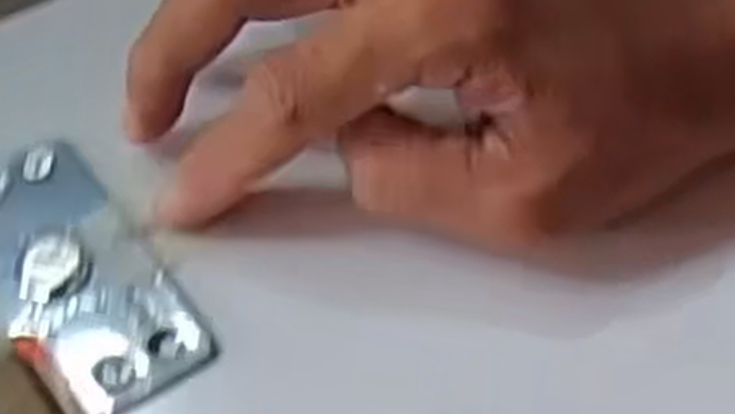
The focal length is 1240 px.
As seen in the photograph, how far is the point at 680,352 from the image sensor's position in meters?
0.28

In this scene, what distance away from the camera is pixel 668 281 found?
292 mm

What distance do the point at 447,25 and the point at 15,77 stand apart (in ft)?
0.43

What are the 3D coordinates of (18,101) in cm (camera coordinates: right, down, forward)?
(-9.1, -2.8, 32.8)

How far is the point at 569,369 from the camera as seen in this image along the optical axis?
11.00 inches

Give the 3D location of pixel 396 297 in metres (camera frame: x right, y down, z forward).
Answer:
(0.007, 0.021, 0.287)

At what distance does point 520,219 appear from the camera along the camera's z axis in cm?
27.3

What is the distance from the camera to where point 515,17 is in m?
0.26

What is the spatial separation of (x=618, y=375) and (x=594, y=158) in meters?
0.05

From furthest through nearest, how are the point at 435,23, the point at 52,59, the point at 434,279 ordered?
the point at 52,59
the point at 434,279
the point at 435,23

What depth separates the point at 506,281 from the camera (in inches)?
11.41

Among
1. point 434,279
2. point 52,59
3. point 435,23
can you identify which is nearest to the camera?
point 435,23

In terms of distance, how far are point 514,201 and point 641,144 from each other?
0.03 m

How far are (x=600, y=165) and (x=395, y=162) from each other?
0.05 metres

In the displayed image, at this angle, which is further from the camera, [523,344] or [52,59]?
[52,59]

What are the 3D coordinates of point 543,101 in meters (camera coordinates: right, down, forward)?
(0.038, -0.023, 0.267)

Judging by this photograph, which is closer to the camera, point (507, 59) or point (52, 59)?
point (507, 59)

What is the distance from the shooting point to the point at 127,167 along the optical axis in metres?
0.31

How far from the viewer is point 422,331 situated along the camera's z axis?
0.28 meters

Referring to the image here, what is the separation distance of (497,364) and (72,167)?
11.7 centimetres

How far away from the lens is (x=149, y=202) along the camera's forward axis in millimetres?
301

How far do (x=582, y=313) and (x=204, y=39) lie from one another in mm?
108

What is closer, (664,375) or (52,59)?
(664,375)
